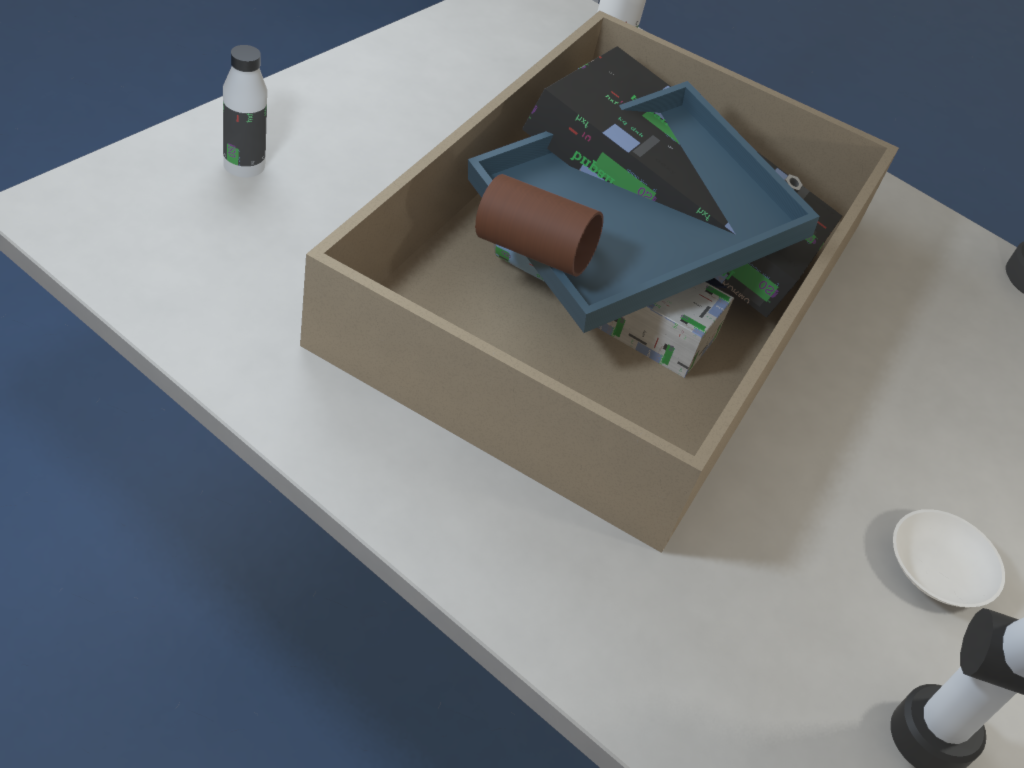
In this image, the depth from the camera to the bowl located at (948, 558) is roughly 108.5 cm.
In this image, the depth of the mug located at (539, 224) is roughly 108.7 cm.
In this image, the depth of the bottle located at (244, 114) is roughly 121.7 cm.
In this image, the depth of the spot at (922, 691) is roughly 94.4 cm.
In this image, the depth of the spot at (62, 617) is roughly 158.4 cm.
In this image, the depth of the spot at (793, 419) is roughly 117.8 cm.
